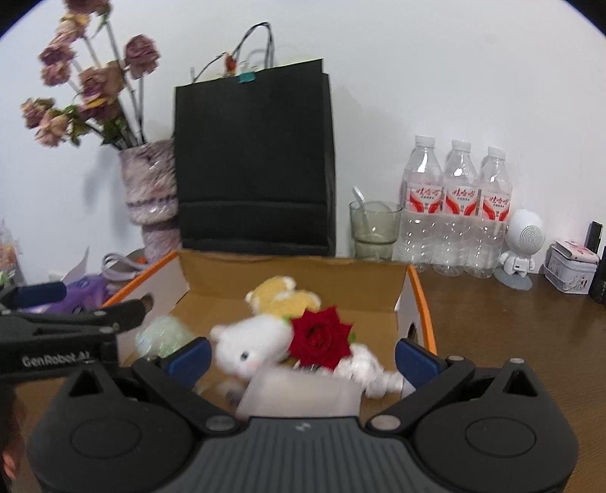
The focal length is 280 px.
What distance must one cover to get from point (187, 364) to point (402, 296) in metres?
0.289

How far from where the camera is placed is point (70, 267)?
2.662ft

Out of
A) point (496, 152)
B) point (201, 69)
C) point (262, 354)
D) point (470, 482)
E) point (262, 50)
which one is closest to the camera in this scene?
point (470, 482)

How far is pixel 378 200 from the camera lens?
0.475m

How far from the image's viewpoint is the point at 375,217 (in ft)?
1.350

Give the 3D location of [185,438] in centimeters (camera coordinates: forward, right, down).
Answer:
(4.8, -2.4, 3.4)

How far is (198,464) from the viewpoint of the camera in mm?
41

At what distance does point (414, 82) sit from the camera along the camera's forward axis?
1.174ft

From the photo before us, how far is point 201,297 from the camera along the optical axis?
0.408 meters

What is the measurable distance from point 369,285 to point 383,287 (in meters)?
0.019

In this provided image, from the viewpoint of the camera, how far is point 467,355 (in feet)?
0.915

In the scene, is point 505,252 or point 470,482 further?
point 505,252

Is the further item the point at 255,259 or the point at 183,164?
the point at 183,164

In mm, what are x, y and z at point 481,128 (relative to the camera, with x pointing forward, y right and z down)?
(361, 302, -247)

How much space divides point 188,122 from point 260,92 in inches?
4.97

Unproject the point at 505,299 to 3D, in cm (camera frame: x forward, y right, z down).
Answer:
(36.9, 32.8, 4.2)

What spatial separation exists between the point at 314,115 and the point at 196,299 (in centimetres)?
31.0

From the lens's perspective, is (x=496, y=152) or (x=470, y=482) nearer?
(x=470, y=482)

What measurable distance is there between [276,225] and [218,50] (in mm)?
373

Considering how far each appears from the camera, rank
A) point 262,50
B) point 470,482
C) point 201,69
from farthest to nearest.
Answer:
point 201,69 > point 262,50 > point 470,482

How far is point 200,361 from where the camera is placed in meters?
0.113

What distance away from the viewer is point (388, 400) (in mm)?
240

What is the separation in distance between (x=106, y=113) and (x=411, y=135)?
19.83 inches
